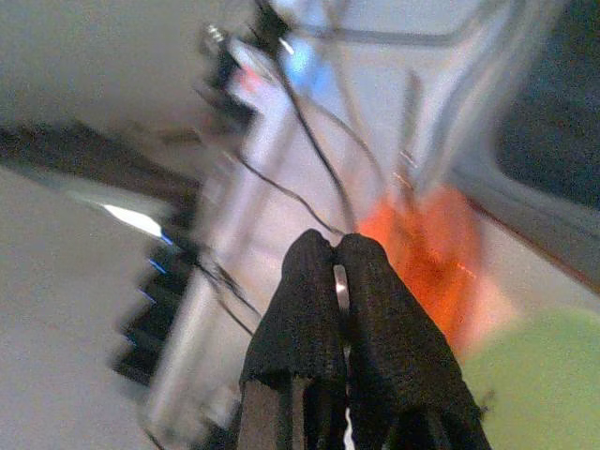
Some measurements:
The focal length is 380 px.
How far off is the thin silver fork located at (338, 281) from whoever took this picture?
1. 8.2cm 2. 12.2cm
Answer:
1.
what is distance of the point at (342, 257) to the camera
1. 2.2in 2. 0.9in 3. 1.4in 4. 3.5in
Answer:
4.
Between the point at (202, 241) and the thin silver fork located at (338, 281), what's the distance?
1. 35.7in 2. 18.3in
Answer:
2.
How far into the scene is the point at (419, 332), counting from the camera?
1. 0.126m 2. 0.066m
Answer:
2.
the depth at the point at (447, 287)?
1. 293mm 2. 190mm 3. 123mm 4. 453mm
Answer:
1.
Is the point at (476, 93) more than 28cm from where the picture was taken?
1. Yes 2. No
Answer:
1.
